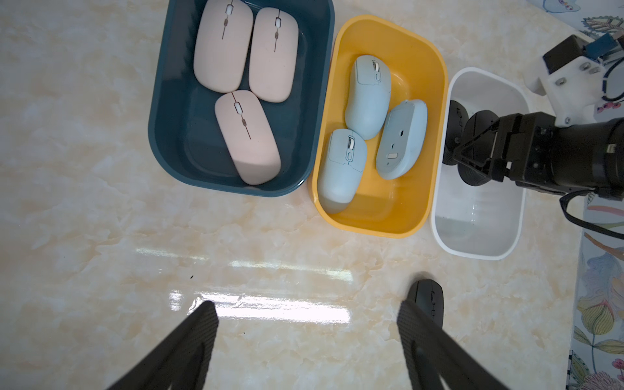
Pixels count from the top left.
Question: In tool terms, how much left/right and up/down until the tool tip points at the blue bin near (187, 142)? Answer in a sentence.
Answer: Translate 5.8 inches to the left and 0.7 inches up.

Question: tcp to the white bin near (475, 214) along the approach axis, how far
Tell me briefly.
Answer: Looks like 10.1 inches.

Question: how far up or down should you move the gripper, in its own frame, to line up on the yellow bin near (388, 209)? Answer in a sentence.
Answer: In the tool frame, the vertical correction needed to align with the yellow bin near (388, 209) is 3.4 inches down.

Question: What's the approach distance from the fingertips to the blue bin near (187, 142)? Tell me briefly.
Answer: Something like 7.8 inches.

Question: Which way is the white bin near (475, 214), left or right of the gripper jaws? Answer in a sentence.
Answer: Pretty sure it's right.

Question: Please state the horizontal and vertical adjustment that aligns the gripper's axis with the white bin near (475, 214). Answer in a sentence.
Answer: To center the white bin near (475, 214) on the tool axis, the gripper moves 11.3 inches to the right and 4.6 inches down.

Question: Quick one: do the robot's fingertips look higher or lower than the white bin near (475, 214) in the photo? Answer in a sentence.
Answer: In the photo, the robot's fingertips appear lower than the white bin near (475, 214).

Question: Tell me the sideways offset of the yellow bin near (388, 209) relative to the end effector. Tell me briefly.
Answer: About 4.8 inches to the right.

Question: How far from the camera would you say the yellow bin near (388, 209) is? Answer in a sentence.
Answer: Its depth is about 13.2 inches.

